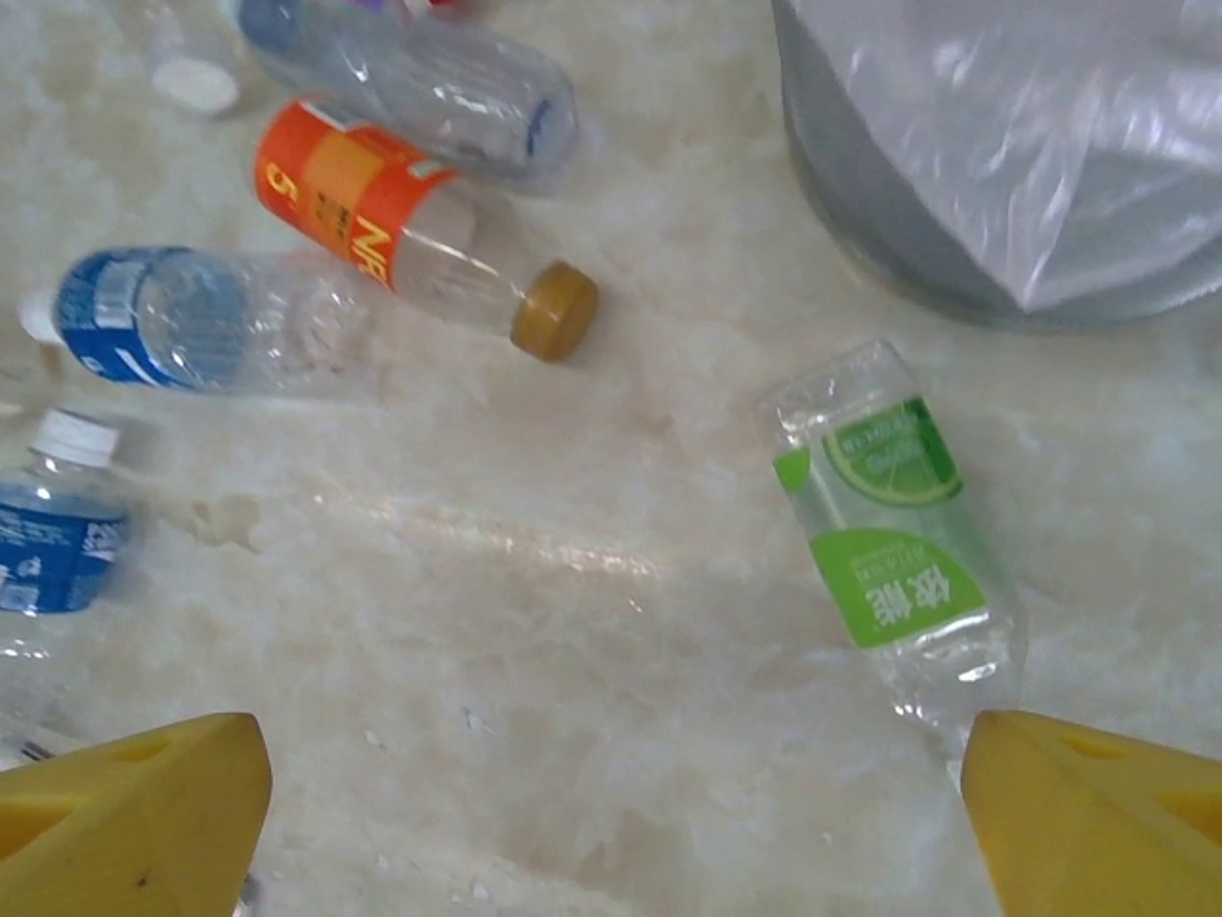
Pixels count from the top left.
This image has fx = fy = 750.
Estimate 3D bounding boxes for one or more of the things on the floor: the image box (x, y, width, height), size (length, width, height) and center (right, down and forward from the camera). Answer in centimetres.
clear plastic bottle: [254, 99, 346, 262]; [14.7, 5.4, 6.4]; [-7.3, -9.2, 32.2] cm

